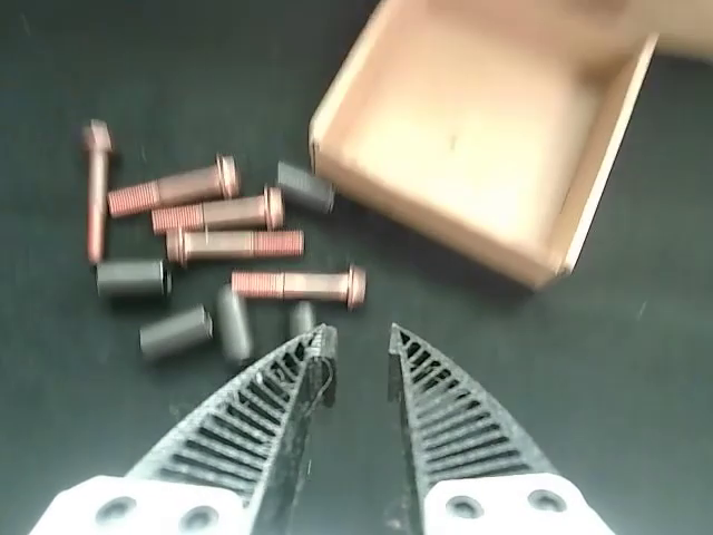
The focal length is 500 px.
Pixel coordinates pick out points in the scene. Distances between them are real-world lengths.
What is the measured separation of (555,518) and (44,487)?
271 millimetres

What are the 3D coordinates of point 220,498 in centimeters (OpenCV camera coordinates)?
(-2.0, 3.5, 7.5)

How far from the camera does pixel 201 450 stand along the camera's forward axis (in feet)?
0.295

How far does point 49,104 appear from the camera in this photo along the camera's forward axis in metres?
0.301

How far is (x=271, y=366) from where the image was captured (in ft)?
0.379

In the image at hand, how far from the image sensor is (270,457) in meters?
0.088

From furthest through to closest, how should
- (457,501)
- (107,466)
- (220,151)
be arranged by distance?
(220,151), (107,466), (457,501)

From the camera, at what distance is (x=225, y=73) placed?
1.029 feet

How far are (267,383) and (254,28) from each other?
27.9cm

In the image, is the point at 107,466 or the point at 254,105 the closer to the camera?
the point at 107,466

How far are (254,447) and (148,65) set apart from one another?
29.4cm

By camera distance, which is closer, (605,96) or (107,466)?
(107,466)

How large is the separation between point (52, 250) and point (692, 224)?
0.368m

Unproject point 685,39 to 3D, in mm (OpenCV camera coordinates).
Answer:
(206, -136, 310)

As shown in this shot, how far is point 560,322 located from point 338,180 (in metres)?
0.147

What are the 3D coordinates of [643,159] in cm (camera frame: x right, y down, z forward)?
(17.6, -6.1, 30.6)

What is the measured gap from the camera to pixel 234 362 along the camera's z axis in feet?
0.893

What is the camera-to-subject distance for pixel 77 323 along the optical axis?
27.7cm

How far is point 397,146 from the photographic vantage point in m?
0.298

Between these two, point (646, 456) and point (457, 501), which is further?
point (646, 456)

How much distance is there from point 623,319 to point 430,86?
174 millimetres

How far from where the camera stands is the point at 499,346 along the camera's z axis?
276 millimetres

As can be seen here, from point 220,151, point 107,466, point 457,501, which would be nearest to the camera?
point 457,501
